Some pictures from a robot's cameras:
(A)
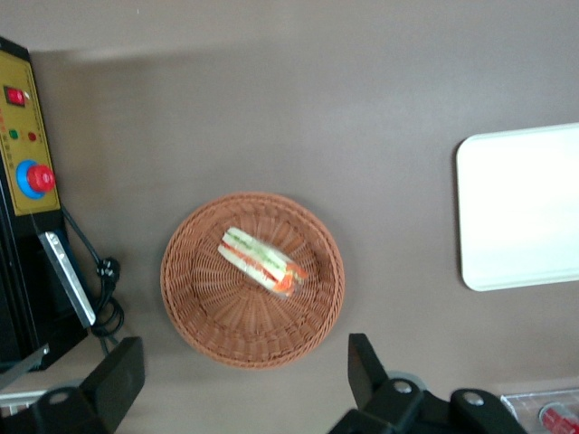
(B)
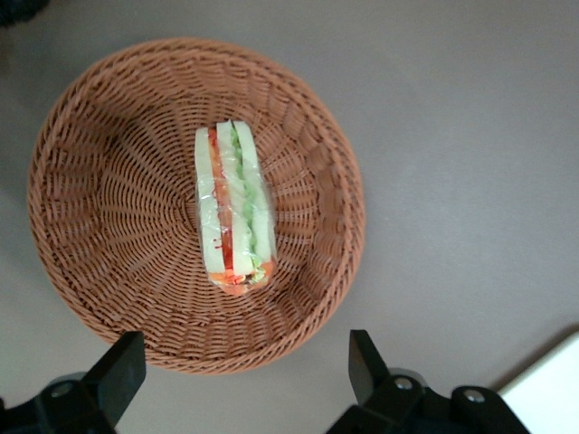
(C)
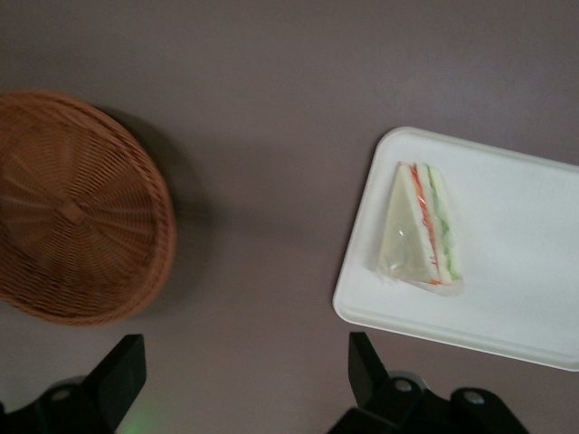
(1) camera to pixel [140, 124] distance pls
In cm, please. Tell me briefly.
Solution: Pixel [140, 124] sits 43.1cm from the camera.
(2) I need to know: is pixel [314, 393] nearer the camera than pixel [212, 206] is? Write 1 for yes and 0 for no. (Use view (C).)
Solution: 0
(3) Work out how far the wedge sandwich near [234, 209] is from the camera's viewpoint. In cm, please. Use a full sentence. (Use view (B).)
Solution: The range from the camera to the wedge sandwich near [234, 209] is 24.5cm.
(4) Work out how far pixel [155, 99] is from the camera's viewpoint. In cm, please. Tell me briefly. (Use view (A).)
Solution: In camera coordinates, pixel [155, 99] has a depth of 57.7cm.
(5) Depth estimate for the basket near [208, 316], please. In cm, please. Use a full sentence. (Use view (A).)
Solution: The photo places the basket near [208, 316] at a depth of 60.9cm.
